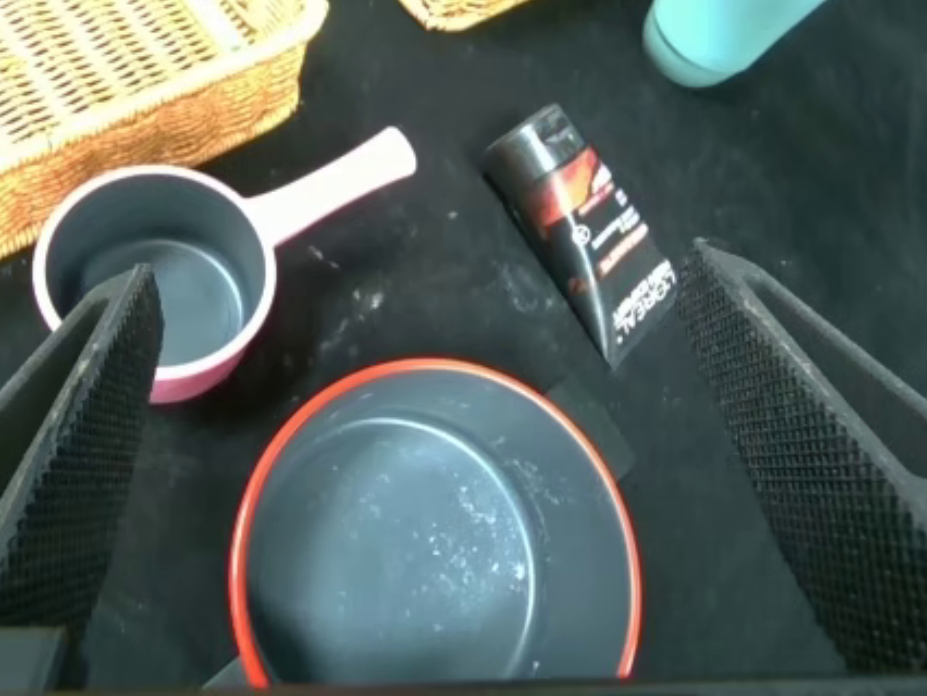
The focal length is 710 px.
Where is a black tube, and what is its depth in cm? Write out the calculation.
Location: (582, 225)
Endpoints: (518, 127), (649, 327)
Size in the image = √((649 − 518)² + (327 − 127)²) = 239 px
True size ≈ 12.6 cm
Depth = focal length × true size ÷ size in the image = 710 × 12.6 ÷ 239 = 37.4 cm
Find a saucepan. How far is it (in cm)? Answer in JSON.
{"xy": [155, 216], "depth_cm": 30.4}
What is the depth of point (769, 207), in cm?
43.2
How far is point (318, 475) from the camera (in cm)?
30.1
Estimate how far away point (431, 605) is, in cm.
29.4
